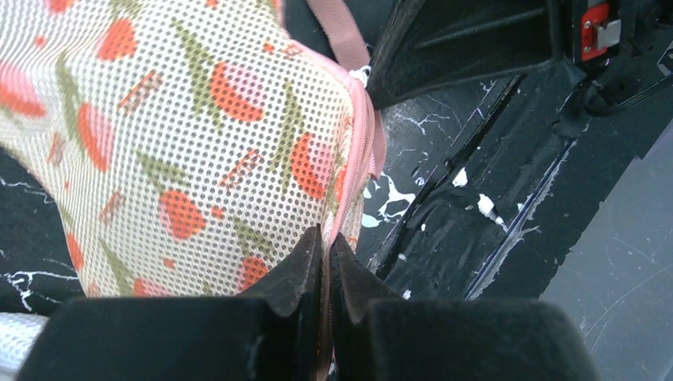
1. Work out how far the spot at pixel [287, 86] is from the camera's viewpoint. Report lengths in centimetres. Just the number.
15.8
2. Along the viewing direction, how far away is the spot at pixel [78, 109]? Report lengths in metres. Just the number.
0.152
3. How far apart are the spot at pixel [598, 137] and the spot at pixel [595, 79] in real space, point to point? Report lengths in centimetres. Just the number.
4.5
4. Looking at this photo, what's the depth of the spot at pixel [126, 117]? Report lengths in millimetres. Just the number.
150
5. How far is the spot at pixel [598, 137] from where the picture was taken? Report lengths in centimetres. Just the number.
26.9
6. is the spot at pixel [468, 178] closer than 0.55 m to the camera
Yep.
